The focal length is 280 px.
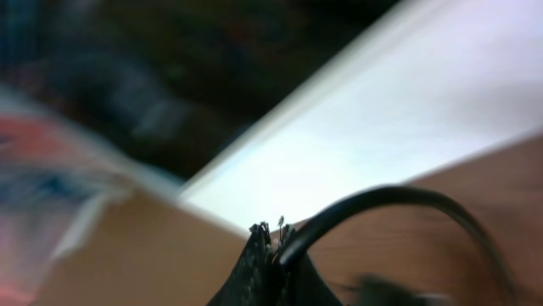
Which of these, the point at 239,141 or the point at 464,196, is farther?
the point at 239,141

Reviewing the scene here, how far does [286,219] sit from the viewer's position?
3.222 ft

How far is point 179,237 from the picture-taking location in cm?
99.8

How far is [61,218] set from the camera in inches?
31.78

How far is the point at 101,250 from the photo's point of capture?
835 mm

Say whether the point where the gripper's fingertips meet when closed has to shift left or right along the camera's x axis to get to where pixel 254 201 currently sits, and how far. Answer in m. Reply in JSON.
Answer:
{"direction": "left", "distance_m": 0.046}

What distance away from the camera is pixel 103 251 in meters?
0.838

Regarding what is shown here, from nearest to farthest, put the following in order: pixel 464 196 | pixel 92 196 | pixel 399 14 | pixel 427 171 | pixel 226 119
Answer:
pixel 399 14, pixel 464 196, pixel 427 171, pixel 226 119, pixel 92 196

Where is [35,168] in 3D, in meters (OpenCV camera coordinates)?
(-0.702, 0.052, 0.819)

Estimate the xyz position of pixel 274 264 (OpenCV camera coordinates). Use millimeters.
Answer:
(1, 30, 72)

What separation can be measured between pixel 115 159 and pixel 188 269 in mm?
470

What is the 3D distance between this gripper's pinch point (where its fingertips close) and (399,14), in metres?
0.488

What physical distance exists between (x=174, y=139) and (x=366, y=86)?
2.112 ft

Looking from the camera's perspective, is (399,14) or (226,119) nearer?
(399,14)

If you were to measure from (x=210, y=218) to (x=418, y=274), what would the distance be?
29.37 inches

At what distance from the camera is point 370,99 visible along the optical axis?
1.826 feet

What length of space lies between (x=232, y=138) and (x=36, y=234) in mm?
605

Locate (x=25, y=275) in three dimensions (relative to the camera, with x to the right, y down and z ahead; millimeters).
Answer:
(-632, 323, 711)

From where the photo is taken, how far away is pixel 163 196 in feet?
3.364

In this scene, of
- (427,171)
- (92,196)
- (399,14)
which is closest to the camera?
(399,14)

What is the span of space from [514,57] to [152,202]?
104.5 cm

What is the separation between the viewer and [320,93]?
1.875 feet

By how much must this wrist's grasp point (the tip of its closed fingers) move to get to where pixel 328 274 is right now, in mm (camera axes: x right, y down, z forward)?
(167, 305, 667)

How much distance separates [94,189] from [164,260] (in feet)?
1.074

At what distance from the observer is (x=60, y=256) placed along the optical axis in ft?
2.523

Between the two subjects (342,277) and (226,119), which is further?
(226,119)

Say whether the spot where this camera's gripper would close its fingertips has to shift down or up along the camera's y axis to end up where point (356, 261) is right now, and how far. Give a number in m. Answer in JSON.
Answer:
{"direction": "down", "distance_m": 0.251}
